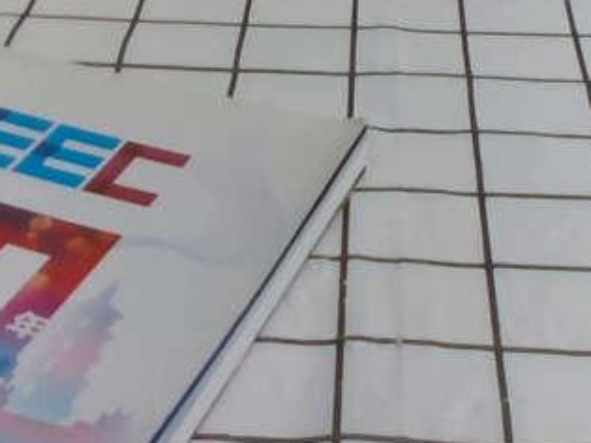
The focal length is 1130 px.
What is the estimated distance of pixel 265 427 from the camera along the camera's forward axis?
1.026ft

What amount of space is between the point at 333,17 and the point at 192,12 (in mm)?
61

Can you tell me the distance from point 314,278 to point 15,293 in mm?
91

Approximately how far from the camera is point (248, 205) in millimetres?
378

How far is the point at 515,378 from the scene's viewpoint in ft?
1.076

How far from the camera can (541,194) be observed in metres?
0.399

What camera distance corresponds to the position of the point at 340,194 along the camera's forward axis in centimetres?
39.1

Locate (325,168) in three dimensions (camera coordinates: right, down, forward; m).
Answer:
(0.011, -0.019, 0.400)

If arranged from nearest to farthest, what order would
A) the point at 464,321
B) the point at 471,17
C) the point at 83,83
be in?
1. the point at 464,321
2. the point at 83,83
3. the point at 471,17

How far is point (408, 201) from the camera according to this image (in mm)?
395

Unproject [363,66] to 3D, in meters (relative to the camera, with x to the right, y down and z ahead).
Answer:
(0.028, -0.063, 0.467)

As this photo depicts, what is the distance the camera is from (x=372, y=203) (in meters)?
0.394

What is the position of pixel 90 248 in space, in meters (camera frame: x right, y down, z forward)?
(-0.064, 0.009, 0.358)

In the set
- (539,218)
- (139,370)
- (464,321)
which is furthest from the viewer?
(539,218)

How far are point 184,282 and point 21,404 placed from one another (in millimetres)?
65

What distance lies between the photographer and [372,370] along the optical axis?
330 millimetres

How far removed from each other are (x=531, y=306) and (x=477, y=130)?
0.099 meters

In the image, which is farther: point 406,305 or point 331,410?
point 406,305

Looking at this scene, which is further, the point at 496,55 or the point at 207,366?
the point at 496,55

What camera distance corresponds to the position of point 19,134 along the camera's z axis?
41.1 cm

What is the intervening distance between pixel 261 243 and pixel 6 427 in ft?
0.341

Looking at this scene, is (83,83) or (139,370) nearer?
(139,370)

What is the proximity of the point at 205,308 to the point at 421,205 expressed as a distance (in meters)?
0.094
